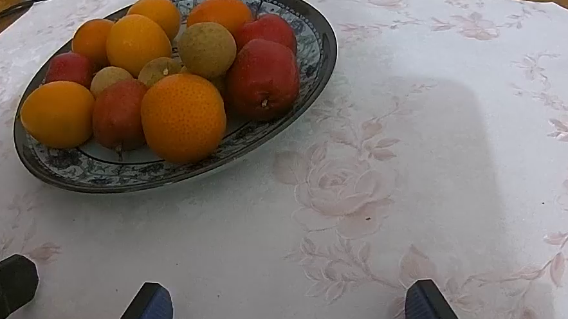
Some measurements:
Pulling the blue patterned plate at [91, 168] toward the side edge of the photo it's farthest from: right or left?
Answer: right
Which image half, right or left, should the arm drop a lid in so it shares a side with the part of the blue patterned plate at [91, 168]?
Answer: left
